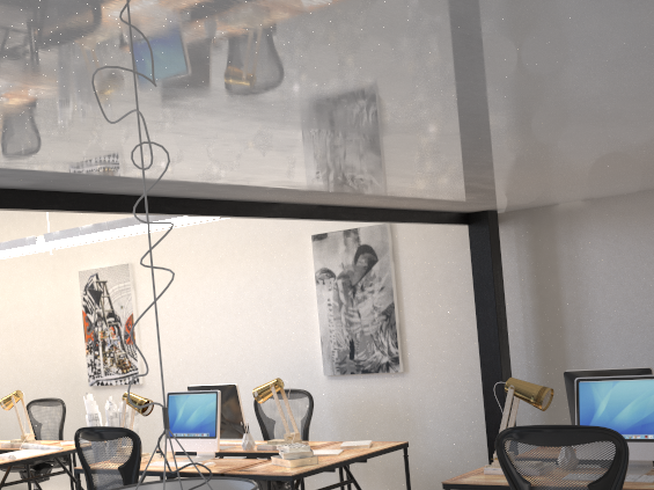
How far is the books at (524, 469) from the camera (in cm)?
545.2
